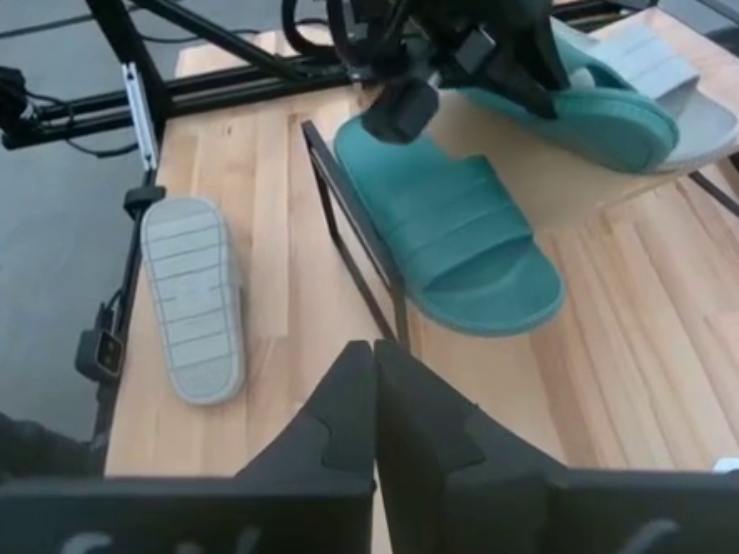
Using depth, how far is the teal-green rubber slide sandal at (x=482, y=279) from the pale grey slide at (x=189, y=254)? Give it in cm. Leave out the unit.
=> 34
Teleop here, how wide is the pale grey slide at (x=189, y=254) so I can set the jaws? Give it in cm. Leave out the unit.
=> 9
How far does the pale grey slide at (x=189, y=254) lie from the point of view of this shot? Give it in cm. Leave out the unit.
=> 61
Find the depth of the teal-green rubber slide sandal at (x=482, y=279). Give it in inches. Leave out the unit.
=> 15
